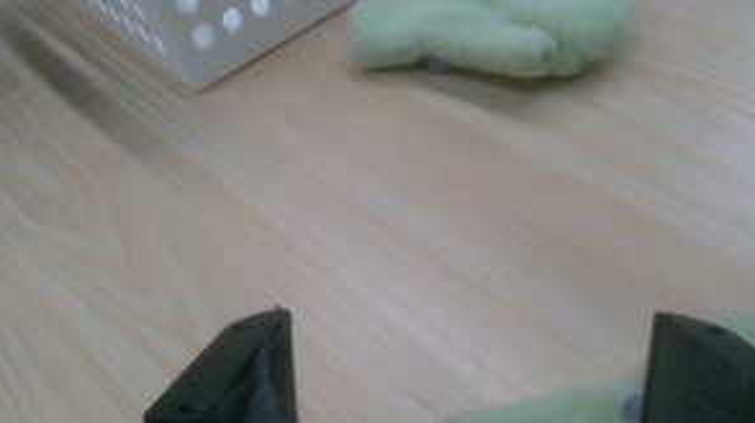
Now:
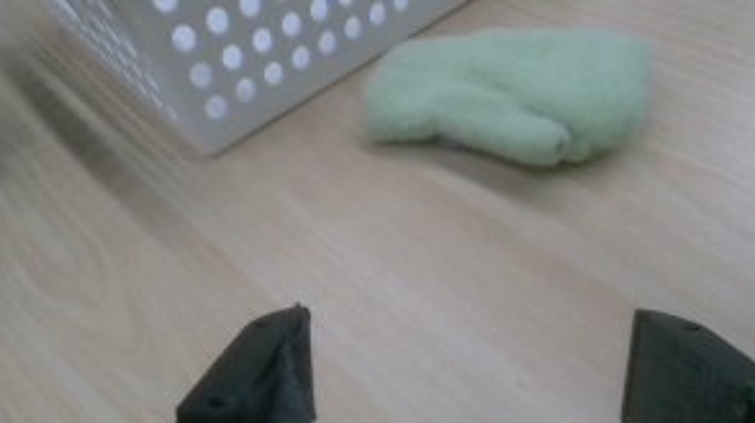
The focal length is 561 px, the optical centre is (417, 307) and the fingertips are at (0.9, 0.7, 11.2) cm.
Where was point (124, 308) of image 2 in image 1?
[114, 231]
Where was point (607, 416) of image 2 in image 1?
[599, 303]
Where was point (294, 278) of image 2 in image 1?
[284, 195]
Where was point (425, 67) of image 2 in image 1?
out of view
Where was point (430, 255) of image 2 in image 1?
[420, 168]
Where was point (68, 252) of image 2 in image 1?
[57, 184]
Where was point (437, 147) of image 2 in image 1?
[426, 71]
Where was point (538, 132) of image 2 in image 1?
[525, 40]
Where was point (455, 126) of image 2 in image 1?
[442, 43]
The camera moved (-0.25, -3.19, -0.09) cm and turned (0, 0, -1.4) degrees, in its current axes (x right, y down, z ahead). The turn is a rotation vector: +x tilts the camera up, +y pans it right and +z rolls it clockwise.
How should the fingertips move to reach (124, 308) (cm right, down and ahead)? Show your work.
Match in image 1: (114, 231)
Lens distortion: small
Without the rotation = (114, 231) rotated by (0, 0, 1.4) degrees = (116, 224)
Disparity in y = 224 - 308 = -84 px
Pixels from centre = 224 - 307 = -83 px
Depth = (focal length * move down - pixels from centre * move ahead) / disparity = (561 * (-3.19) - (-83) * (-0.09)) / (-84) = (-1789.59 - 7.47) / (-84) = -1797.06 / (-84) = 21.4 cm
Right of the camera = (x - centre x) * depth / focal length = (124 - 417) * 21.4 / 561 = -11.2 cm
Down from the camera = (y - centre y) * depth / focal length = (308 - 307) * 21.4 / 561 = 0.0 cm
From the fingertips = (right, down, depth) - fingertips = (-11.2, 0.0, 21.4) - (0.9, 0.7, 11.2) = (-12.1, -0.7, 10.2) cm
Between the fingers? no
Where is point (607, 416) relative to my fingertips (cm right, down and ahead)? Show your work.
Match in image 1: (599, 303)
Lens distortion: small
Without the rotation = (599, 303) rotated by (0, 0, 1.4) degrees = (599, 307)
Disparity in y = 307 - 416 = -109 px
Pixels from centre = 307 - 307 = 0 px
Depth = (focal length * move down - pixels from centre * move ahead) / disparity = (561 * (-3.19) - 0 * (-0.09)) / (-109) = (-1789.59 - 0) / (-109) = -1789.59 / (-109) = 16.4 cm
Right of the camera = (x - centre x) * depth / focal length = (607 - 417) * 16.4 / 561 = 5.6 cm
Down from the camera = (y - centre y) * depth / focal length = (416 - 307) * 16.4 / 561 = 3.2 cm
From the fingertips = (right, down, depth) - fingertips = (5.6, 3.2, 16.4) - (0.9, 0.7, 11.2) = (4.7, 2.5, 5.2) cm
Between the fingers? no
